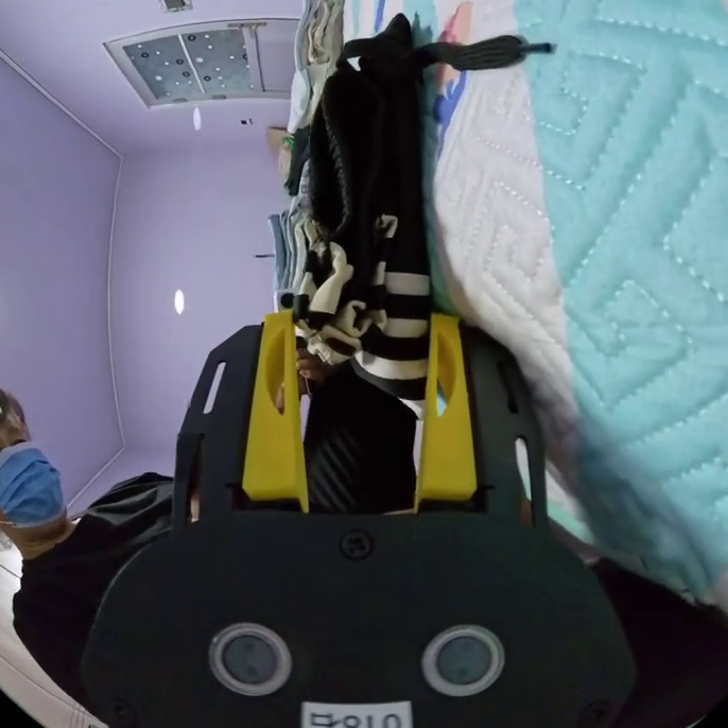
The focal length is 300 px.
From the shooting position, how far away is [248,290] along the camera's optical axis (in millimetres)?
2669

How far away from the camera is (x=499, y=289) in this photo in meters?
0.098

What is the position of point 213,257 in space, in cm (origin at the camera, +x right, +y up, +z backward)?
(-143.8, 97.2, -251.5)

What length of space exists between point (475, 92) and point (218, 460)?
0.153 metres

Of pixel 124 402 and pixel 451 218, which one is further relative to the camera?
pixel 124 402

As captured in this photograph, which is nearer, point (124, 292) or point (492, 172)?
point (492, 172)

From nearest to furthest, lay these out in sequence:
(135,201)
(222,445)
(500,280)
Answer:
(222,445) → (500,280) → (135,201)

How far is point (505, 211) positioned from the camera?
8.6 cm

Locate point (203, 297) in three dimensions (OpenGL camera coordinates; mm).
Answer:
(-1541, 590, -2575)

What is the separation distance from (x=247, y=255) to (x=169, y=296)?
88.5cm

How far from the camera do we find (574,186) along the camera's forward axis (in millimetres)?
57

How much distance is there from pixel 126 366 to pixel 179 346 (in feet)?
2.201

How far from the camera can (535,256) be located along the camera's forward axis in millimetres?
78

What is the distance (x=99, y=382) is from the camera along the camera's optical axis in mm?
2283

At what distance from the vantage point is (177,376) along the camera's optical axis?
267.5 cm

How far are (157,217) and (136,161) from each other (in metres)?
0.714

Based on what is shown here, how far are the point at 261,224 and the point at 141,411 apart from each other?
2.306 m

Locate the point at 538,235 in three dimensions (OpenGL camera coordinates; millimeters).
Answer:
(52, 36, -75)

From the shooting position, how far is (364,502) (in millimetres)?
448

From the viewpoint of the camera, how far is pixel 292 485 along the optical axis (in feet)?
0.214

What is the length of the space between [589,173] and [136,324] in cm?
334.8

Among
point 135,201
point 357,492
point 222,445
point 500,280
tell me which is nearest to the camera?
point 222,445
